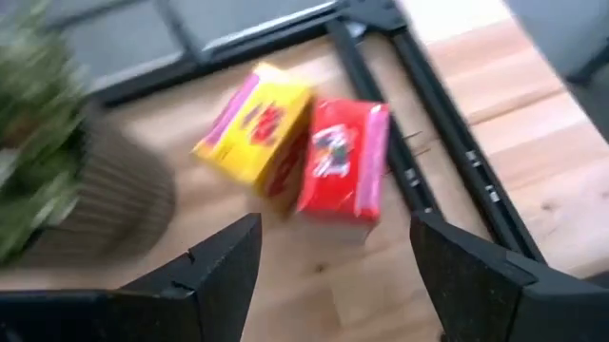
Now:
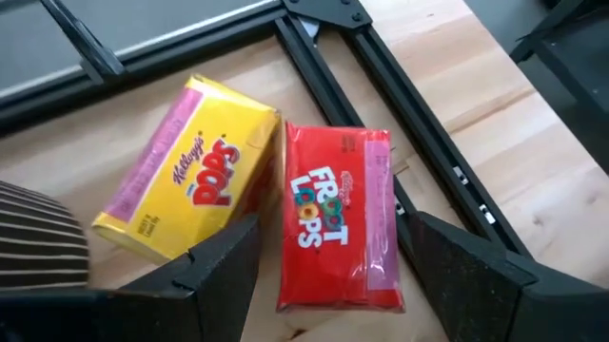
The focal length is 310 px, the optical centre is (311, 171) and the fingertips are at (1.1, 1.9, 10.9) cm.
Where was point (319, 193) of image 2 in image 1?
[332, 142]
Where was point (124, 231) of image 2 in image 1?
[209, 156]
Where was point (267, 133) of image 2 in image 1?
[302, 104]
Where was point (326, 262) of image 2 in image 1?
[330, 186]
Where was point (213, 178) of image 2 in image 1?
[264, 129]
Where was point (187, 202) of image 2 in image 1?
[247, 143]
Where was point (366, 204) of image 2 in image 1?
[363, 151]
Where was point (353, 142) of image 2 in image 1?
[361, 111]
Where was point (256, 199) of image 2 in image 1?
[295, 155]
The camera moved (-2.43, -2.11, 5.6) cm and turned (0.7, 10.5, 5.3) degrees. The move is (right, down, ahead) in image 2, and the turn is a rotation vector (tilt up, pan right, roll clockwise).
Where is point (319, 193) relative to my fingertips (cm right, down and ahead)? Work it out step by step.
Match in image 1: (332, 142)
Lens distortion: small
Corrected for the turn = (332, 142) rotated by (-0.7, -10.5, -5.3) degrees = (272, 146)
Shift in x = 272 − 319 = -47 px
Pixels from centre = 272 − 311 = -39 px
Depth = (focal length × move right − pixels from centre × move ahead) / shift = (310 × (-2.43) − (-39) × 5.6) / (-47) = (-753.3 − (-218.4)) / (-47) = -534.9 / (-47) = 11.4 cm
Right of the camera = (x − centre x) × depth / focal length = (319 − 311) × 11.4 / 310 = 0.3 cm
Down from the camera = (y − centre y) × depth / focal length = (193 − 171) × 11.4 / 310 = 0.8 cm
Offset = (right, down, depth) − fingertips = (0.3, 0.8, 11.4) − (1.1, 1.9, 10.9) = (-0.8, -1.1, 0.5) cm
Between the fingers? maybe
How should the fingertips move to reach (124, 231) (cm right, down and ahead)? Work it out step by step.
Match in image 1: (209, 156)
Lens distortion: small
Corrected for the turn = (209, 156) rotated by (-0.7, -10.5, -5.3) degrees = (140, 172)
Shift in y = 172 − 231 = -59 px
Pixels from centre = 172 − 171 = 1 px
Depth = (focal length × move down − pixels from centre × move ahead) / shift = (310 × (-2.11) − 1 × 5.6) / (-59) = (-654.1 − 5.6) / (-59) = -659.7 / (-59) = 11.2 cm
Right of the camera = (x − centre x) × depth / focal length = (124 − 311) × 11.2 / 310 = -6.8 cm
Down from the camera = (y − centre y) × depth / focal length = (231 − 171) × 11.2 / 310 = 2.2 cm
Offset = (right, down, depth) − fingertips = (-6.8, 2.2, 11.2) − (1.1, 1.9, 10.9) = (-7.9, 0.3, 0.3) cm
Between the fingers? no
